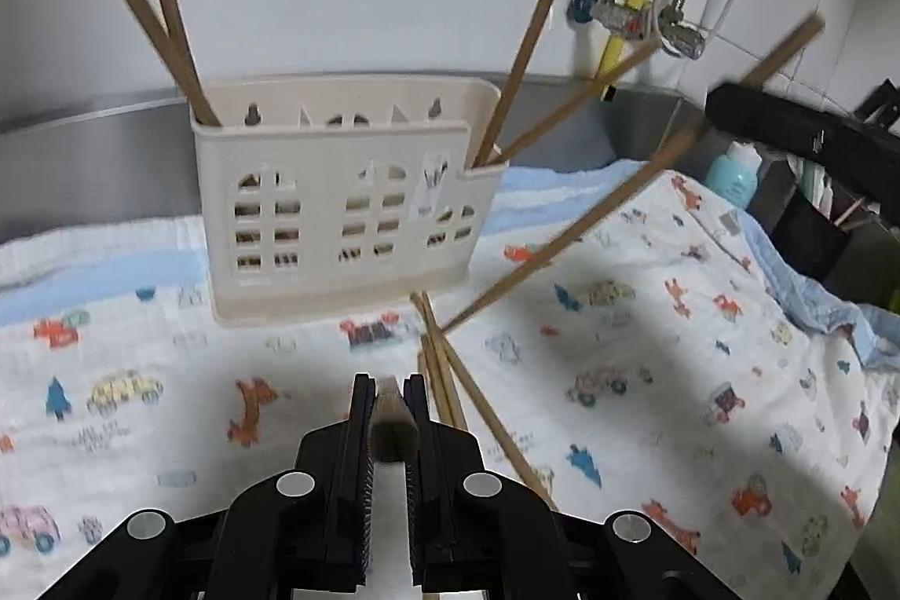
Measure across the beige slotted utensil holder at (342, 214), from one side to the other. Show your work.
True size ≈ 15.6 cm
Edges: (342, 75), (357, 309)
Apparent size = sqrt((357 - 342)^2 + (309 - 75)^2) = 234 px
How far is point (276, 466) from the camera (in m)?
0.24
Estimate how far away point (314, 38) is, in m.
0.34
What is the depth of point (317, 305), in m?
0.32
